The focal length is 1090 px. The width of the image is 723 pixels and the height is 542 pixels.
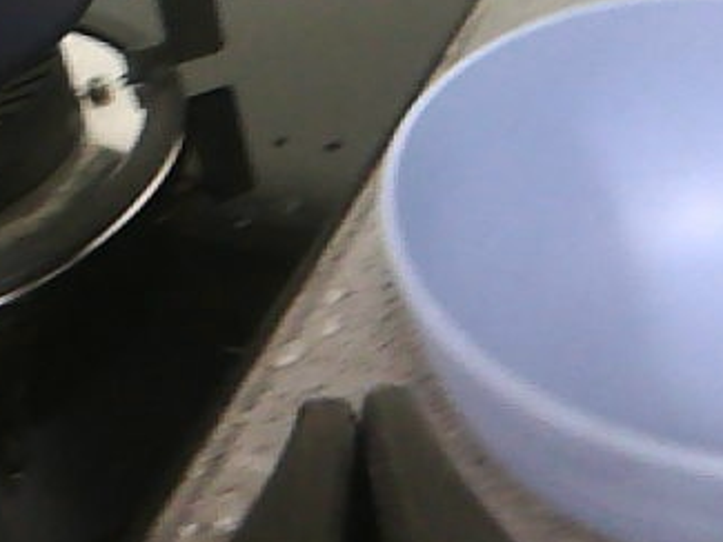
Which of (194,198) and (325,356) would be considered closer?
(325,356)

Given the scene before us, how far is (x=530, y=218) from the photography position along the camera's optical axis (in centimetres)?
29.3

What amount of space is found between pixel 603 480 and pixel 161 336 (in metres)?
0.15

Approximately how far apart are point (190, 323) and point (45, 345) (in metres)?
0.04

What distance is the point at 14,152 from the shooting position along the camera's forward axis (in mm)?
338

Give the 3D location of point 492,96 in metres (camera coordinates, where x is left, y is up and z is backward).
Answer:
(-0.033, 0.044, -0.273)

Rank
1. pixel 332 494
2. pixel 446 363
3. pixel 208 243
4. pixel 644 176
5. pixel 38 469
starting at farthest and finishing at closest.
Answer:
pixel 208 243 → pixel 644 176 → pixel 38 469 → pixel 446 363 → pixel 332 494

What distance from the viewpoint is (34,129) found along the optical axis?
1.128 feet

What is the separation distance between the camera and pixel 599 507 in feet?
0.65

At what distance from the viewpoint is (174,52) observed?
384 mm

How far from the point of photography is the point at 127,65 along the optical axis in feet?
1.27

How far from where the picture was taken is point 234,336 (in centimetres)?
30.3

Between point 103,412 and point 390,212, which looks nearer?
point 390,212

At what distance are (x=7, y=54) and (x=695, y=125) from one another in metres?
0.19

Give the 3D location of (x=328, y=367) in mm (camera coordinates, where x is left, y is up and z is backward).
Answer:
(9, -26, -297)

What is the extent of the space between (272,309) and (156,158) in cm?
7.8

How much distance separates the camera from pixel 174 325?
0.31 m

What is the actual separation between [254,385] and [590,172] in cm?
10.8

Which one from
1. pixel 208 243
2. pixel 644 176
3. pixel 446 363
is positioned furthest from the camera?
pixel 208 243

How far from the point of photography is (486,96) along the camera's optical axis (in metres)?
0.27

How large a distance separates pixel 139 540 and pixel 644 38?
0.18 m

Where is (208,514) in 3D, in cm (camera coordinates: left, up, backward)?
(3.7, -5.8, -26.7)
